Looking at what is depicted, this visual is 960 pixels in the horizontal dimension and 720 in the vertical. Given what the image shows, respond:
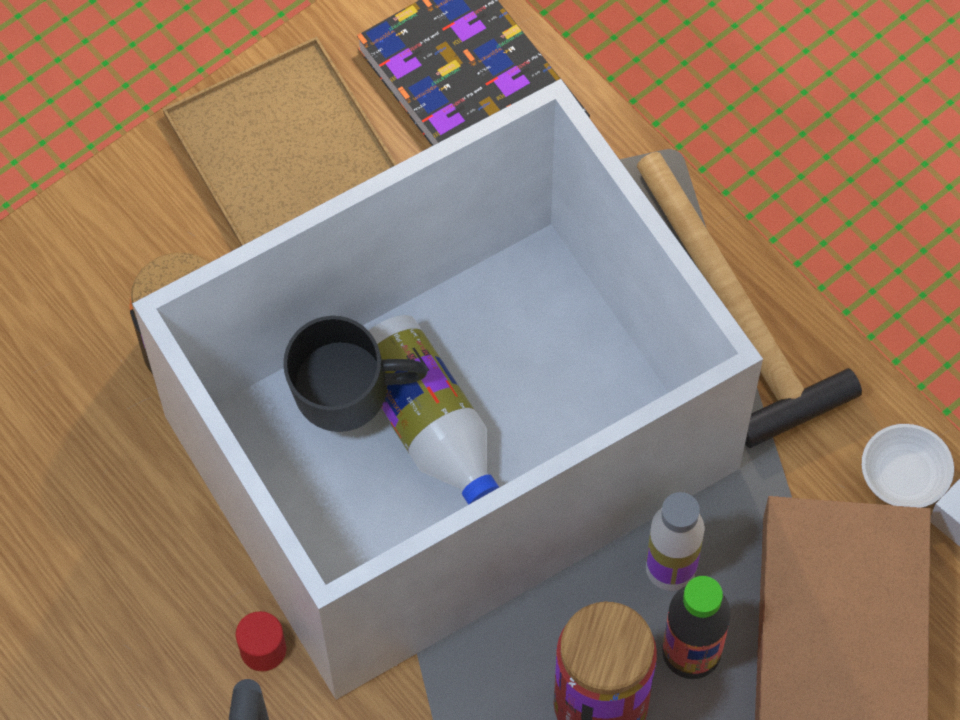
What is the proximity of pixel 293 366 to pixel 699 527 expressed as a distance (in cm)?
36.5

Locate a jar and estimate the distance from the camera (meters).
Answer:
(604, 665), 1.976 meters

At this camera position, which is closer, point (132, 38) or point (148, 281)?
point (148, 281)

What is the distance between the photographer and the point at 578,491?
2029mm

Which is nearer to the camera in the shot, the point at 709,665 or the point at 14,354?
the point at 709,665

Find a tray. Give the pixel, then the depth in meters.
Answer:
(278, 139), 2.350 meters

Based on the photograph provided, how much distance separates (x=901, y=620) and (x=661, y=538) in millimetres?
210

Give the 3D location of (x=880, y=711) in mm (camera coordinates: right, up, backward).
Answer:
(322, -283, -2065)

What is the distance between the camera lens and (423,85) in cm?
234.9

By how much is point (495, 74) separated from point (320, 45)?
16.8cm

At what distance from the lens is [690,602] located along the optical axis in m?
2.01

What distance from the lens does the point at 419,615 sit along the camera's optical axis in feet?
6.77

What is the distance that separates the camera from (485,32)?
7.787 feet

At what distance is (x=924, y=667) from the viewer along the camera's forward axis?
81.92 inches

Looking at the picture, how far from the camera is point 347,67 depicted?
2389mm

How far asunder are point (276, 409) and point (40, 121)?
95.4 cm

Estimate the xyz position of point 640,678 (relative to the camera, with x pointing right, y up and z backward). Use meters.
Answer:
(0.124, -0.245, -1.977)

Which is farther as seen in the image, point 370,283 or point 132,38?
point 132,38

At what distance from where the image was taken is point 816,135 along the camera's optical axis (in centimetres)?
304.3
